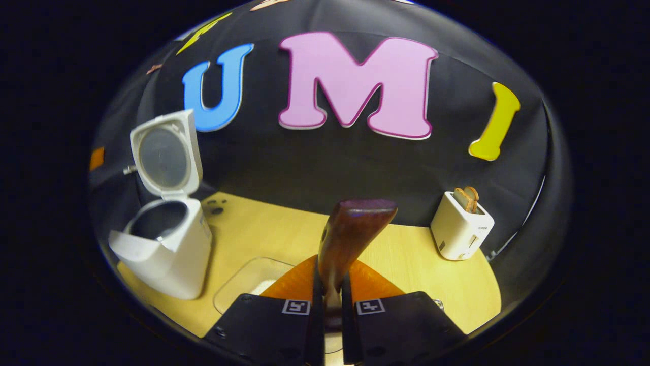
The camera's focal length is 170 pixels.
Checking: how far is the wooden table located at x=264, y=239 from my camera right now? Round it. 43 cm
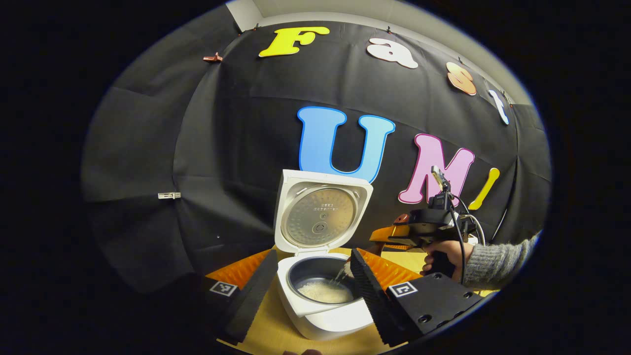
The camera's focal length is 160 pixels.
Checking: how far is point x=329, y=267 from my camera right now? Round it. 41 cm
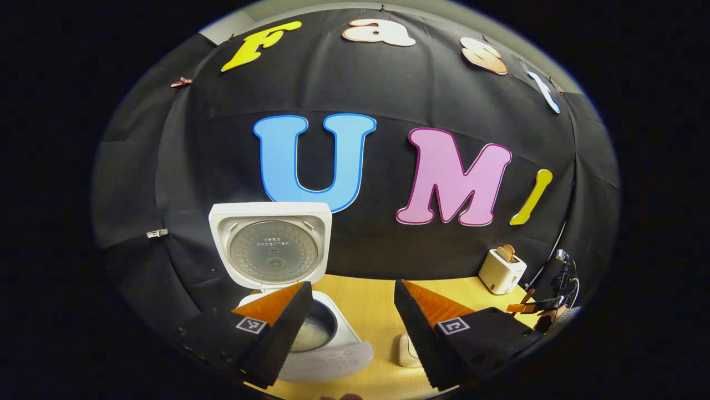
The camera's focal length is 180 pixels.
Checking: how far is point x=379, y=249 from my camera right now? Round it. 58 cm
